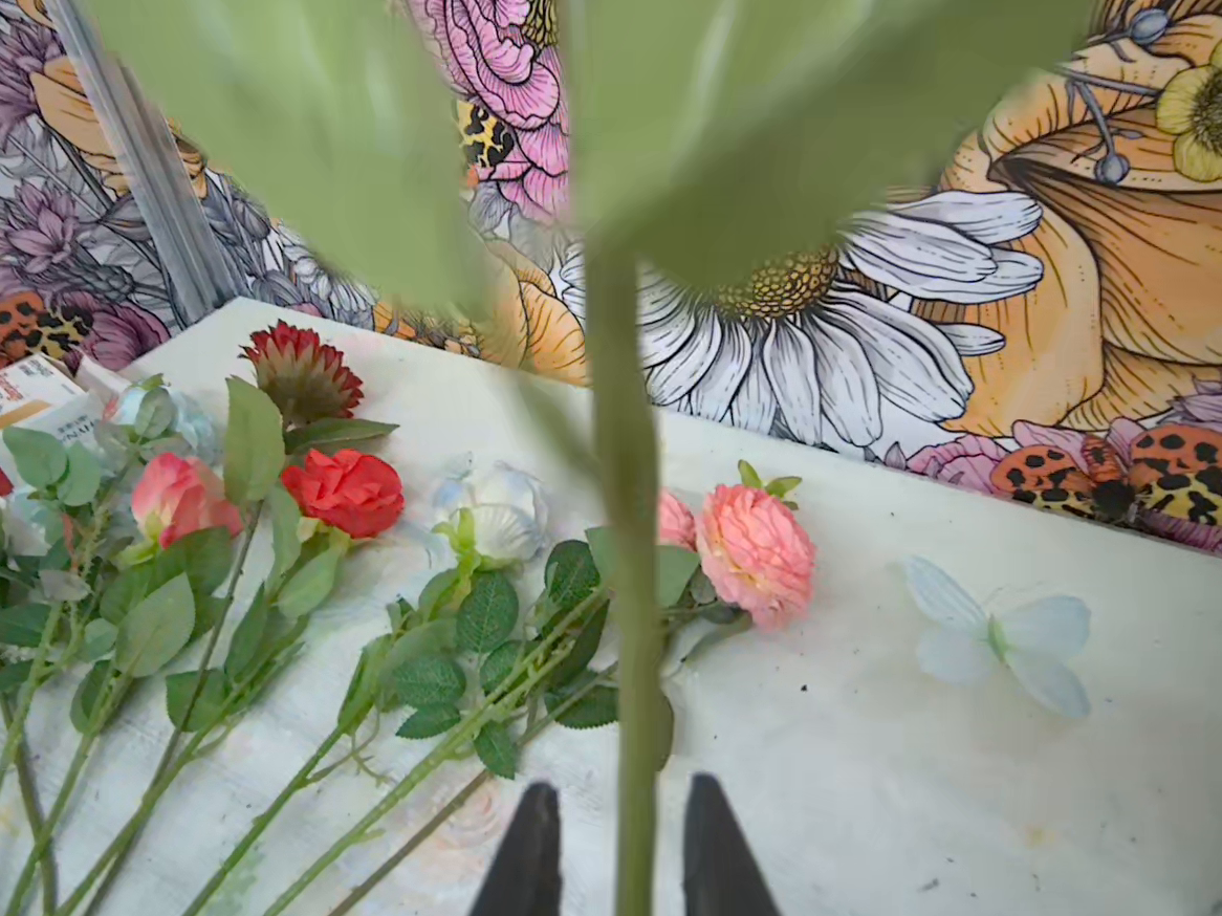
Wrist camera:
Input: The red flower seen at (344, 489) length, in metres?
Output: 0.073 m
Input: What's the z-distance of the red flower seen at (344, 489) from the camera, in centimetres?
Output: 46.3 cm
